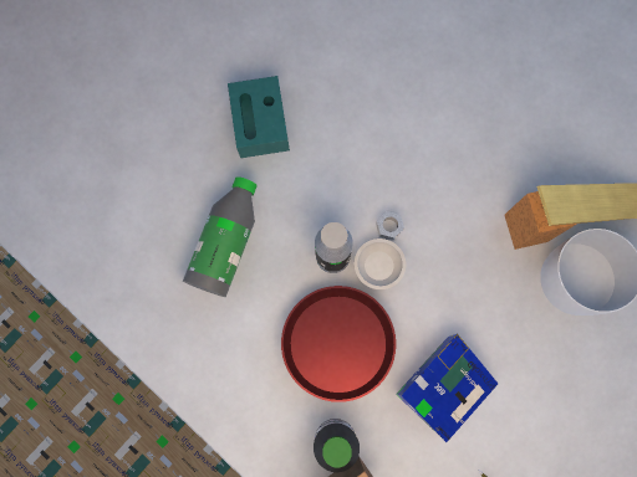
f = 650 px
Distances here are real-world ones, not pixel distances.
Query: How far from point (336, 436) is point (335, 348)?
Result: 15.6 cm
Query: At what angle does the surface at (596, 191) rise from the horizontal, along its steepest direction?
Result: 35 deg
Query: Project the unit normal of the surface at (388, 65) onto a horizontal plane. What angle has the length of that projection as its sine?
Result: 0 deg
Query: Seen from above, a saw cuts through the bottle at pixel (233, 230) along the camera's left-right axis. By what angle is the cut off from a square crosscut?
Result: 23 deg
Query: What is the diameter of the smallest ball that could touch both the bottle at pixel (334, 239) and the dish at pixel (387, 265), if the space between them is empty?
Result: 0.6 cm
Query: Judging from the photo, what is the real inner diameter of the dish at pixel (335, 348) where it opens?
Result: 13.6 cm
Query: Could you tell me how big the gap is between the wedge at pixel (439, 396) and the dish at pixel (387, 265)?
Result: 9.2 cm
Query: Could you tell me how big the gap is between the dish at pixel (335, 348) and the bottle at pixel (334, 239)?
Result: 2.0 cm
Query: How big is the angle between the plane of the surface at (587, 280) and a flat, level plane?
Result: 0 deg
